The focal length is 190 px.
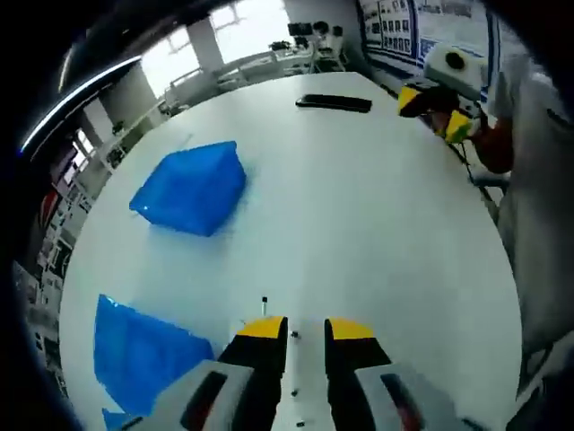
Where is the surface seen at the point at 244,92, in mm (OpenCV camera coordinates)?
(-230, -575, 585)

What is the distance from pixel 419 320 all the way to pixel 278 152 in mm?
283

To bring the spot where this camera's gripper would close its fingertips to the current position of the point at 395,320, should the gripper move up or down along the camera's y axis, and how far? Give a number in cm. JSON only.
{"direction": "down", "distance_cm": 2.2}

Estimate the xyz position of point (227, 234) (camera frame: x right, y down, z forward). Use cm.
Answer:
(-8.3, 0.2, 20.3)

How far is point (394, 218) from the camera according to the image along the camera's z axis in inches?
7.15

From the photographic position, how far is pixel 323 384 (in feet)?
0.371

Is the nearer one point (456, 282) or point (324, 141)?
point (456, 282)

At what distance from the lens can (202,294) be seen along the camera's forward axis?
6.62 inches

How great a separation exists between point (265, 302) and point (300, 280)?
0.118ft

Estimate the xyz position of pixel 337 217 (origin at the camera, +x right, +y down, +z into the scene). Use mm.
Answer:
(38, -16, 193)

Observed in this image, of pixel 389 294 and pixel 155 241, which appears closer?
pixel 389 294

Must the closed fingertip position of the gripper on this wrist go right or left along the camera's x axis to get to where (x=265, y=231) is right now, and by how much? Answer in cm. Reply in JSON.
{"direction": "left", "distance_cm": 3.5}

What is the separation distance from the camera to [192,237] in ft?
0.691

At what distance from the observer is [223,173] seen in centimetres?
20.2

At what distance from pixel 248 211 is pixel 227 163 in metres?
0.065

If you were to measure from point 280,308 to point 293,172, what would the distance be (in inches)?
6.63

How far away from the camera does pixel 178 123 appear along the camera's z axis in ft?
1.819

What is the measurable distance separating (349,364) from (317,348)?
0.076 metres

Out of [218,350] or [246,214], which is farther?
[246,214]

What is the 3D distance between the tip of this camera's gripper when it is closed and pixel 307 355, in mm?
47

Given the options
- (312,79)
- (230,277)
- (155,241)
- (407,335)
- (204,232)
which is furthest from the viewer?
(312,79)

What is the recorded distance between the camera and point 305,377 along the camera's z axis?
0.118 m

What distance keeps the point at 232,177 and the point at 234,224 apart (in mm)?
61

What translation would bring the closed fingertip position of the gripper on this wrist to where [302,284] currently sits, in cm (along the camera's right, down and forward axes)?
(0.4, -0.6, 3.7)

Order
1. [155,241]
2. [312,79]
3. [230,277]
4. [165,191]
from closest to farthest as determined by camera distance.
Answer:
[230,277] → [155,241] → [165,191] → [312,79]

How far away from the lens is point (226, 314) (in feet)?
0.508

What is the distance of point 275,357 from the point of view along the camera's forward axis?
0.220 feet
